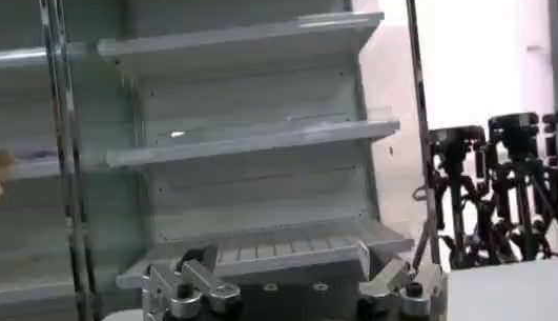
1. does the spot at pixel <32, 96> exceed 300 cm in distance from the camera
No.
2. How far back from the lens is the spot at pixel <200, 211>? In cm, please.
137 cm.
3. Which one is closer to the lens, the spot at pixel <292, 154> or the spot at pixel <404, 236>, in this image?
The spot at pixel <404, 236>.
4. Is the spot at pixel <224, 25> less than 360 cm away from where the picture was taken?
Yes.
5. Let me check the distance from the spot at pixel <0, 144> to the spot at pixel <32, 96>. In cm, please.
24 cm.
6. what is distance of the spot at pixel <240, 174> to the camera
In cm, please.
139 cm.
